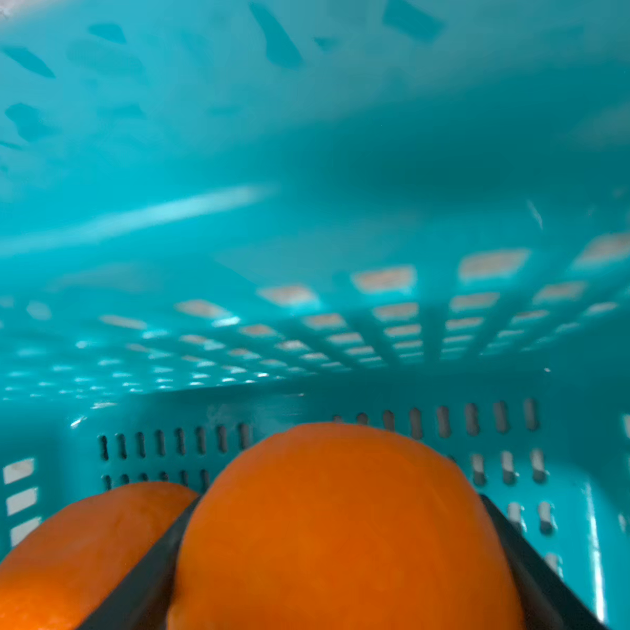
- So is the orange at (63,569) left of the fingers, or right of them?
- left
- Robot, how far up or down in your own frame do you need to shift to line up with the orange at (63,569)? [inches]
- down: 0.4 inches
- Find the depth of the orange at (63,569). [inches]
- about 3.7 inches
